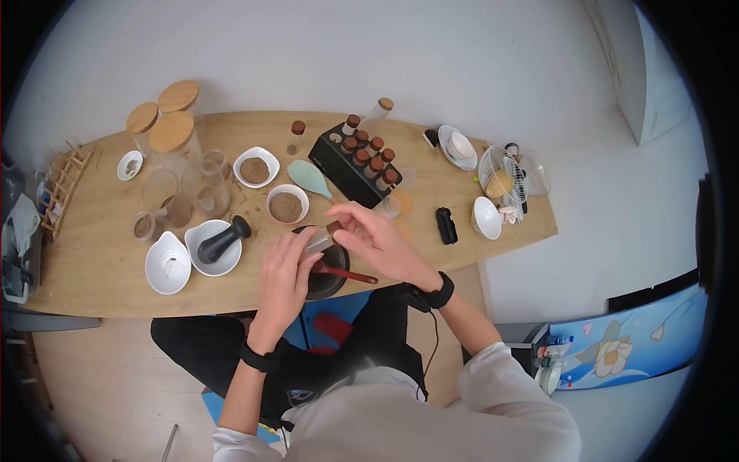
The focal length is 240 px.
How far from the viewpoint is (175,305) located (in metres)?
0.365

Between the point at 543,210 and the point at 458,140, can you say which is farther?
the point at 543,210

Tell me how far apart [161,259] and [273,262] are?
0.285 metres

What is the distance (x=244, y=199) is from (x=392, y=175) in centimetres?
32.7

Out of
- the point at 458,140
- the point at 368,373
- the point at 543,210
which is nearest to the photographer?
the point at 368,373

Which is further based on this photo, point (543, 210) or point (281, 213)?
point (543, 210)

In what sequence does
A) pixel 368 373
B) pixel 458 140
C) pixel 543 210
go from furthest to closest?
pixel 543 210 → pixel 458 140 → pixel 368 373

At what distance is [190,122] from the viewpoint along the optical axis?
0.321 metres

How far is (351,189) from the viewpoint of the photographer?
1.825 feet

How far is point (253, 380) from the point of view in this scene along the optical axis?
0.892 ft

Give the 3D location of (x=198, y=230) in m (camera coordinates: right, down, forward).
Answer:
(-0.306, -0.006, 0.396)

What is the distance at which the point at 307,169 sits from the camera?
54.5cm

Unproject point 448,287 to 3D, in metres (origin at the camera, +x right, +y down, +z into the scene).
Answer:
(0.144, 0.081, 0.326)

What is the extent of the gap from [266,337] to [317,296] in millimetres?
142

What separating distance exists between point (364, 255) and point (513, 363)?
29.6 cm

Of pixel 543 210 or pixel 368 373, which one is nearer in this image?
pixel 368 373

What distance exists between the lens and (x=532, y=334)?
89.9 centimetres

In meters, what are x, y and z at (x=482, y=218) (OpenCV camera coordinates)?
(0.418, -0.047, 0.680)

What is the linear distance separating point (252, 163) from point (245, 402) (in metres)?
0.472

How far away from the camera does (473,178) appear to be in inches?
30.43

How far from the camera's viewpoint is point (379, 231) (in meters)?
0.314

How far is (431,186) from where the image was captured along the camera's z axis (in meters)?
0.697

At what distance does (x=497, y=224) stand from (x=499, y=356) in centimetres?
52.7
